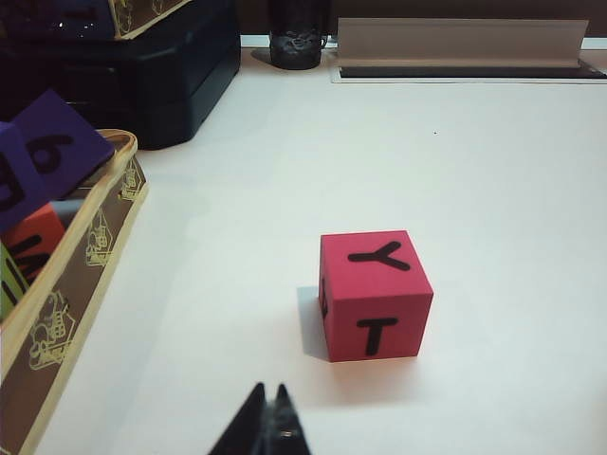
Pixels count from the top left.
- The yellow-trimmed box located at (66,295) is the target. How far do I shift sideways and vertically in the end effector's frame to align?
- Left by 126 millimetres, down by 68 millimetres.
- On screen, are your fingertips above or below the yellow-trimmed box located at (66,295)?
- Below.
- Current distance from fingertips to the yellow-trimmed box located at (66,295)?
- 189 millimetres.
